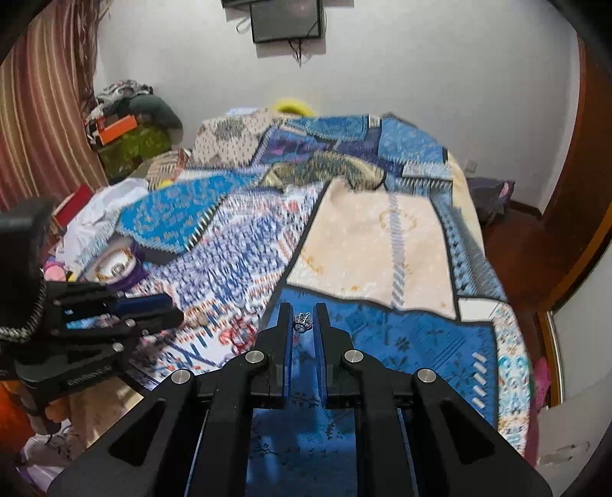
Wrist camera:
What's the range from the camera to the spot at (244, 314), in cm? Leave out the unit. 18.1
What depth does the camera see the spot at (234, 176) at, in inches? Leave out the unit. 19.0
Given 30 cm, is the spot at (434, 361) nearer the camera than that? yes
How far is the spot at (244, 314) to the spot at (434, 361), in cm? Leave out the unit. 15.5
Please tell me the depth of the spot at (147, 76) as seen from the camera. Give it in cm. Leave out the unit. 115.8
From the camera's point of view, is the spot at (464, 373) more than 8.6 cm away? yes
